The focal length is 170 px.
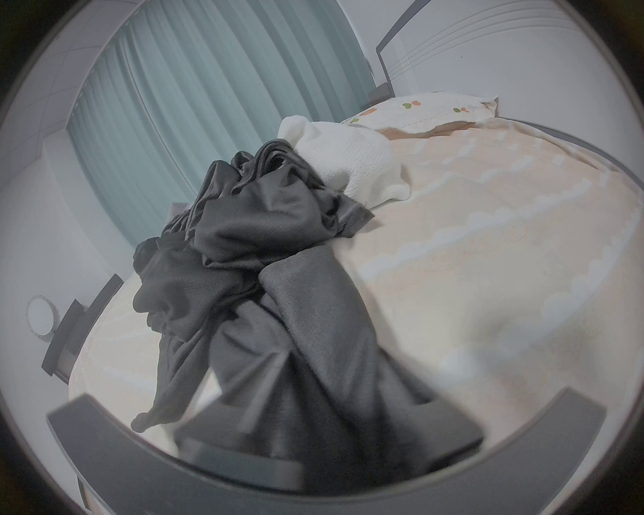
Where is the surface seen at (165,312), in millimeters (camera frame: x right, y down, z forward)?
(-111, 39, 95)

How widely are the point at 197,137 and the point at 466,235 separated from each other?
1.747 metres

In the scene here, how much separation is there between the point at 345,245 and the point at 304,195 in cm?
5.2

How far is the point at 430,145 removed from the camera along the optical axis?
259mm

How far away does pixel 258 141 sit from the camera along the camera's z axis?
44.32 inches

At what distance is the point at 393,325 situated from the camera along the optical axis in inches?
3.17

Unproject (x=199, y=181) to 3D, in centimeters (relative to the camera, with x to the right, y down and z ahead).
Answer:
(-109.5, -68.9, 128.7)

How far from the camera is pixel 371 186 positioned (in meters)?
0.149

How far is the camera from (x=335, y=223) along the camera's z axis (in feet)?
0.450

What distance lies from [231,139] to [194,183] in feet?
1.809

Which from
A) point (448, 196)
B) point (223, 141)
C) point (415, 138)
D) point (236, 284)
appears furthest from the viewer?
point (223, 141)

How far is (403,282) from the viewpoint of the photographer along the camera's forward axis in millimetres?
96

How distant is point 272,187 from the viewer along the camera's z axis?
0.425 feet

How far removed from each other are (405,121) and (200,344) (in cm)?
50.4

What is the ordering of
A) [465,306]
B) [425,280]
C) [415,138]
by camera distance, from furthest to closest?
1. [415,138]
2. [425,280]
3. [465,306]

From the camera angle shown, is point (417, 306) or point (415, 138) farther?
point (415, 138)

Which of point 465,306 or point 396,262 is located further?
point 396,262

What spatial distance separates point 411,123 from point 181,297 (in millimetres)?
489

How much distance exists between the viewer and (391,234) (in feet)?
0.429

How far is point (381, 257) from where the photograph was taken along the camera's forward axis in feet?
0.386

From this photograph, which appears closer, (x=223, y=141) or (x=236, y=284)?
(x=236, y=284)

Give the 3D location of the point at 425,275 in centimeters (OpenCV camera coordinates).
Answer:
(6.2, 1.0, 9.3)

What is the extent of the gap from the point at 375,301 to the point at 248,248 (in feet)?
0.293
